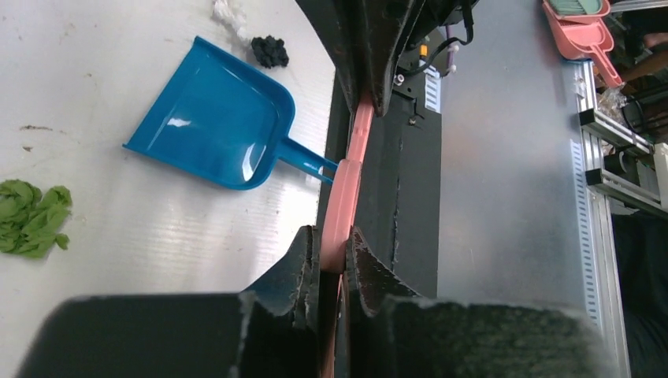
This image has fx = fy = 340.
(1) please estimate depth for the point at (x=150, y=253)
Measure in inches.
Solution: Its depth is about 10.3 inches.
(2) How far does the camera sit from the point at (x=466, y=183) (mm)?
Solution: The depth is 467 millimeters.
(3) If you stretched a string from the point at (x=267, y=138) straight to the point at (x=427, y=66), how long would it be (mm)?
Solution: That's roughly 253 millimeters.
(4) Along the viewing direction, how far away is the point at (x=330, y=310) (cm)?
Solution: Depth: 10.7 centimeters.
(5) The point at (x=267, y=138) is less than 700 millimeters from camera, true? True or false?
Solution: true
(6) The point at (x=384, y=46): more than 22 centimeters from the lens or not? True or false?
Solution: false
